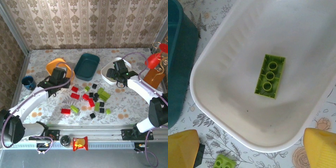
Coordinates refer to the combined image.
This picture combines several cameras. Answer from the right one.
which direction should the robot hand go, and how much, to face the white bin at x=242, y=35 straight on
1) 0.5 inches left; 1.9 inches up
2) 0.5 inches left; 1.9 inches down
1

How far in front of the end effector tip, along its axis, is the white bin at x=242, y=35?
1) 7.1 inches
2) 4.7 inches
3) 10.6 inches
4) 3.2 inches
1

